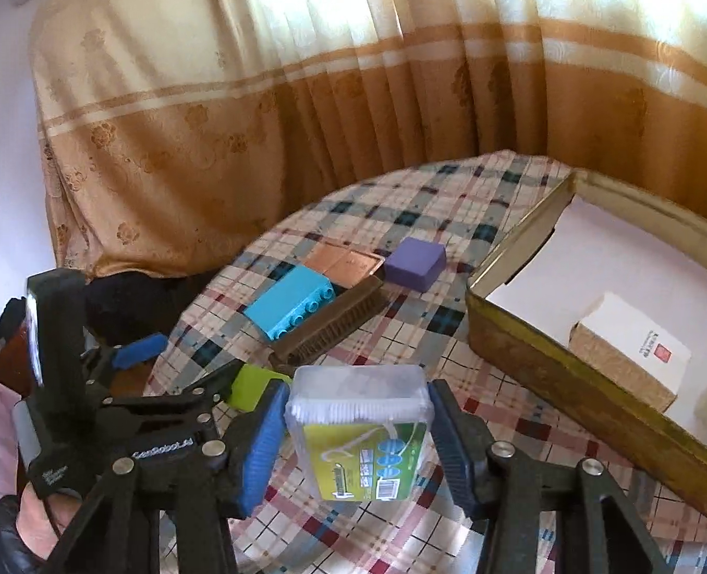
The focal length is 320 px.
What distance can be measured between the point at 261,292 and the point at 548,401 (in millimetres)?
254

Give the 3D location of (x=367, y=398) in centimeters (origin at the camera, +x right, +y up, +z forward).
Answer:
(0.5, -4.0, 11.0)

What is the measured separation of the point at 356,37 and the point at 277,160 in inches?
24.76

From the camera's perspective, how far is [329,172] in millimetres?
1177

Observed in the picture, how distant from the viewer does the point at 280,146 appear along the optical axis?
1.120 meters

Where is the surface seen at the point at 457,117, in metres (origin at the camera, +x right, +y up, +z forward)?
(0.190, 0.316, 0.511)

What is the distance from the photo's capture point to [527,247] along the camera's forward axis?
223 millimetres

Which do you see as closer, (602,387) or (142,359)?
(602,387)

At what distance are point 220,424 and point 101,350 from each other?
129mm

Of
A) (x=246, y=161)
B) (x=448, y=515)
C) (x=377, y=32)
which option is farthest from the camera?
(x=246, y=161)

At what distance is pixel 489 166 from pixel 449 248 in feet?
0.518

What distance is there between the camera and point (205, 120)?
2.914ft

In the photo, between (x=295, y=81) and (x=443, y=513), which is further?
(x=295, y=81)

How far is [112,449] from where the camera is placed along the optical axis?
108mm

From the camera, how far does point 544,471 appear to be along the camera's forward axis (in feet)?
0.208

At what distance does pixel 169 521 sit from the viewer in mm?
145

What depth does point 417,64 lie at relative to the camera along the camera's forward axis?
49.2 centimetres

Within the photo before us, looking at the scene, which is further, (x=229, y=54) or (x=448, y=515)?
(x=229, y=54)

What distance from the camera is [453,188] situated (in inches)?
13.21

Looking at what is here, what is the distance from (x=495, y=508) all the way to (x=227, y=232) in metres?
1.186

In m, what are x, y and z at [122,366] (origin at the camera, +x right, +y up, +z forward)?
(-0.192, -0.063, 0.209)

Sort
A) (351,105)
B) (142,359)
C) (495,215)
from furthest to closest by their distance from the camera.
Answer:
(351,105) > (495,215) > (142,359)

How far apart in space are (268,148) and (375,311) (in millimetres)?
1066
